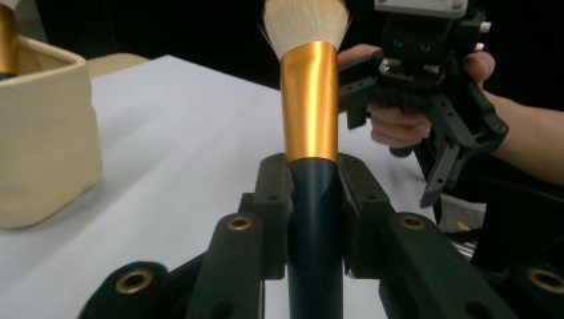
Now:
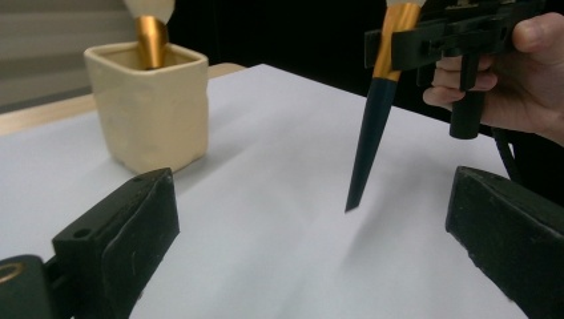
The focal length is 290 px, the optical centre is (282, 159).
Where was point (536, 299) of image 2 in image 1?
on the gripper
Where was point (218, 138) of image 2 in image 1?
[116, 156]
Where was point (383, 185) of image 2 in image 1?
hidden
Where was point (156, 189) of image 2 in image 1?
on the gripper
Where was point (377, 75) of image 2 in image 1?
moved
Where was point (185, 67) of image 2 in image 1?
[53, 74]
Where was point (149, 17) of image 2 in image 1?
out of view
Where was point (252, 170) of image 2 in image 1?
[164, 194]
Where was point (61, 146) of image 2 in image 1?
out of view
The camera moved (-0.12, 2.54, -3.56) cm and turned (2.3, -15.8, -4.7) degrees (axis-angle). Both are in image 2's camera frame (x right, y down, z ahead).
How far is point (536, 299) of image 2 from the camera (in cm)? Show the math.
Same point in image 1: it moves with the camera, so can't triangulate
Depth by eye ≈ 6.3 cm
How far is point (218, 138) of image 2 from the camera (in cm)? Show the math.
Same point in image 1: (116, 156)
Lens distortion: small
Corrected for the turn = (116, 156) rotated by (-2.3, 15.8, 4.7) degrees = (210, 158)
Shift in y = 158 - 138 = 20 px
Pixels from centre = 158 - 159 = -1 px
Depth = (focal length · move down - pixels from centre · move ahead) / shift = (290 · 2.54 - (-1) · (-3.56)) / 20 = (736.6 - 3.56) / 20 = 733.04 / 20 = 36.7 cm
